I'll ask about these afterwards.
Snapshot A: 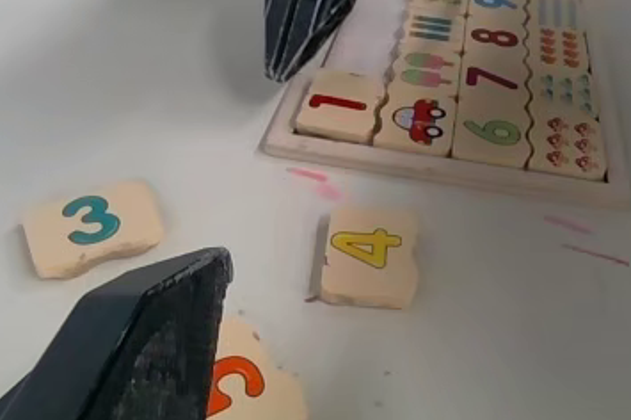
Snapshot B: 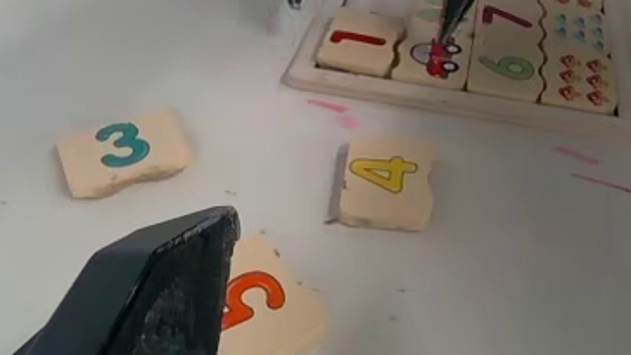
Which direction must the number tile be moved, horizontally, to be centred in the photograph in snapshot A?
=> right
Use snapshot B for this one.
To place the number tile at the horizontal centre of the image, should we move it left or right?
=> right
